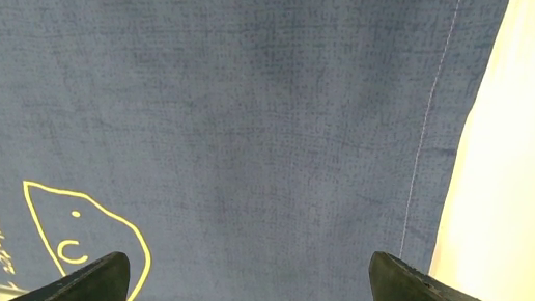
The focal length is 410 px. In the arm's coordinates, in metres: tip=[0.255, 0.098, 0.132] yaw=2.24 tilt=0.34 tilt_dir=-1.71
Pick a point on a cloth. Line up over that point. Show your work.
Cloth: pixel (238, 120)
Going straight down, the gripper lands at: (296, 124)
Gap right in the image ≈ -0.036 m
Gap up in the image ≈ -0.002 m
Image right, in the arm's axes = (cos(yaw), sin(yaw)) = (cos(2.24), sin(2.24)) = (-0.620, 0.784)
Image up, in the arm's axes = (-sin(yaw), cos(yaw)) = (-0.784, -0.620)
Move = gap right × image right + gap up × image up = -0.036 × (-0.620, 0.784) + (-0.002) × (-0.784, -0.620) = (0.024, -0.027) m
Goal = tip + move = (0.255, 0.098) + (0.024, -0.027) = (0.279, 0.071) m
Distance to move = √(0.024² + (-0.027)²) = 0.036 m
Lined up before moving (within 0.02 m)? 0.036 ≥ 0.02, so no
